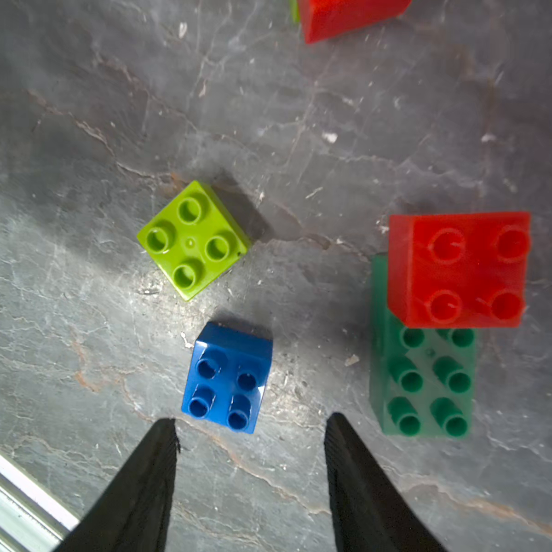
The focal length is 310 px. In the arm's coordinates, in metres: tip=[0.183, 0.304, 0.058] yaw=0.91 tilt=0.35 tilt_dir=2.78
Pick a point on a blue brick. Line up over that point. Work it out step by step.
Blue brick: at (228, 374)
Spot straight below the gripper: (257, 395)
Offset right in the picture ≈ -0.012 m
Offset up in the picture ≈ 0.007 m
Picture right, in the arm's axes = (cos(yaw), sin(yaw)) = (cos(0.91), sin(0.91)) = (0.614, 0.790)
Picture up, in the arm's axes = (-sin(yaw), cos(yaw)) = (-0.790, 0.614)
Move = offset right * picture right + offset up * picture up = -0.012 * (0.614, 0.790) + 0.007 * (-0.790, 0.614) = (-0.013, -0.005) m
New position = tip + move = (0.183, 0.304) + (-0.013, -0.005) = (0.170, 0.299) m
Distance to move = sqrt((-0.013)^2 + (-0.005)^2) = 0.014 m
Already lined up (within 0.02 m)? 0.014 < 0.02, so yes
